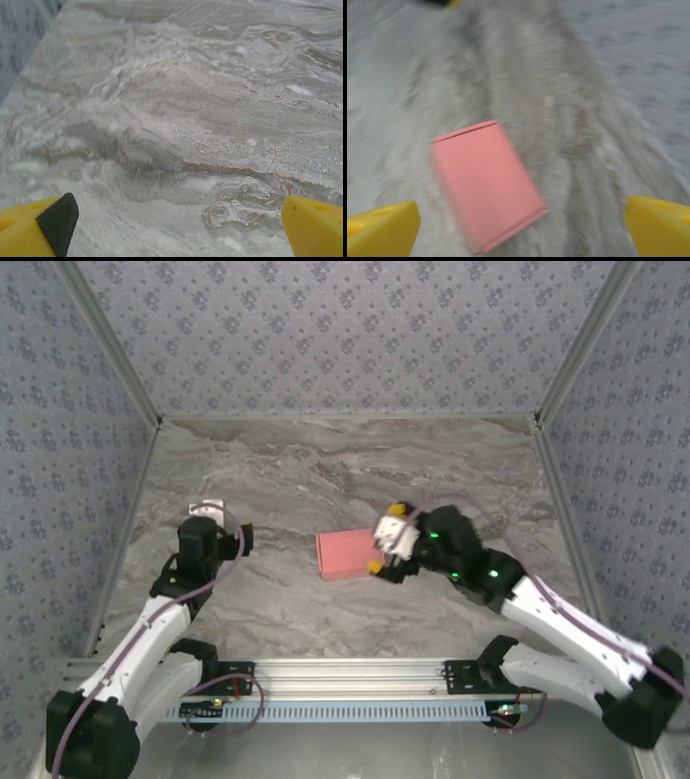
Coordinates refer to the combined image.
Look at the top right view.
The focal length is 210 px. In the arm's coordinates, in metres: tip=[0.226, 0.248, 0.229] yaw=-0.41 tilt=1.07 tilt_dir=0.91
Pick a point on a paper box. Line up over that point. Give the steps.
Paper box: pixel (483, 182)
Where the gripper would land: (451, 243)
Gap right in the picture ≈ 0.024 m
Gap up in the picture ≈ 0.067 m
Picture right, in the arm's axes = (cos(yaw), sin(yaw)) = (cos(-0.41), sin(-0.41)) = (0.917, -0.399)
Picture up, in the arm's axes = (-sin(yaw), cos(yaw)) = (0.399, 0.917)
Move = gap right × picture right + gap up × picture up = 0.024 × (0.917, -0.399) + 0.067 × (0.399, 0.917) = (0.049, 0.052) m
Target = tip + move = (0.226, 0.248) + (0.049, 0.052) = (0.275, 0.300) m
Distance to move = √(0.049² + 0.052²) = 0.071 m
Lined up to begin with (within 0.02 m)? 0.071 ≥ 0.02, so no
